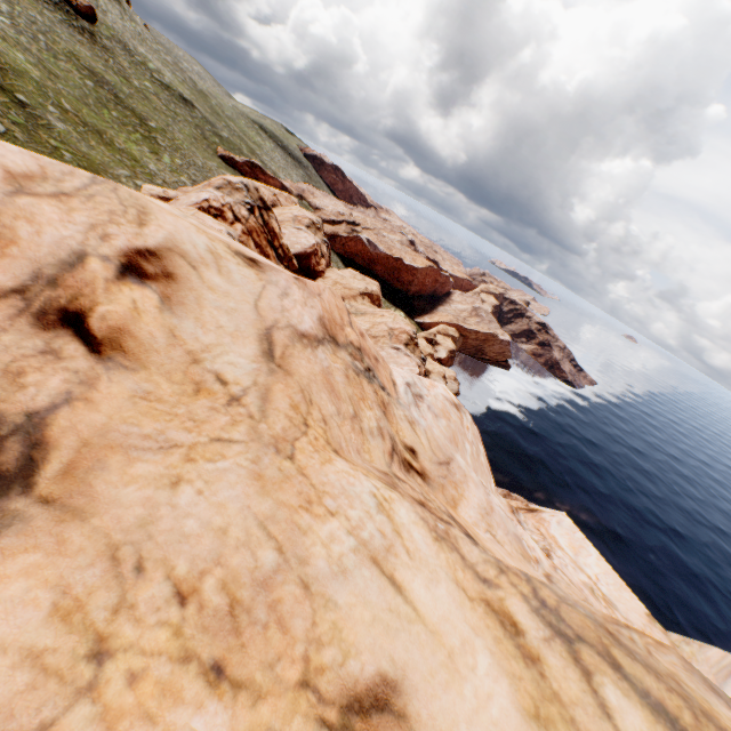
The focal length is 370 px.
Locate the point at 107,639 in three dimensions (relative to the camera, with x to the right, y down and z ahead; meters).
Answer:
(-2.04, 2.16, 2.89)

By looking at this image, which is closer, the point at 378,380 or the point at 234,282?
the point at 234,282

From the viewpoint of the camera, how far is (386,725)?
3.54 meters

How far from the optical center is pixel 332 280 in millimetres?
57094

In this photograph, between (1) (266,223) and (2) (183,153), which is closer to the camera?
(1) (266,223)

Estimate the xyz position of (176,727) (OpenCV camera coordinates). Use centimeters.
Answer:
(-141, 270, 273)

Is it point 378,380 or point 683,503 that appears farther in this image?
point 683,503

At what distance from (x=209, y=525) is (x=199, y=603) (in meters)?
0.81

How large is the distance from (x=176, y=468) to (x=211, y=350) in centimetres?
219

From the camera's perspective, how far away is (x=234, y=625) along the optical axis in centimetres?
347

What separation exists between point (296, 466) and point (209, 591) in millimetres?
2202

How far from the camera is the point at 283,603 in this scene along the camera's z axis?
3891 millimetres

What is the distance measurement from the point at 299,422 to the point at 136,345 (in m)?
2.72

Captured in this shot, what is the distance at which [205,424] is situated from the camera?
503 cm

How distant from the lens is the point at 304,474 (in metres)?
5.59

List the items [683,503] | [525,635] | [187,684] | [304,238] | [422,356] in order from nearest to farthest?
[187,684] → [525,635] → [422,356] → [304,238] → [683,503]

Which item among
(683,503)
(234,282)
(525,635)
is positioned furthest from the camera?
(683,503)

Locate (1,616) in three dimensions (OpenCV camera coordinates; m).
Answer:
(-2.64, 1.82, 2.65)

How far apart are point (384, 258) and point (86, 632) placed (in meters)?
79.6

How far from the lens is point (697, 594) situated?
5028 centimetres

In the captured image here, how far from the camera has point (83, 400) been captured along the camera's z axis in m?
4.11

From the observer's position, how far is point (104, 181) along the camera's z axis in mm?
6305

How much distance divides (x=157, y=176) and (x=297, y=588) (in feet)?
167
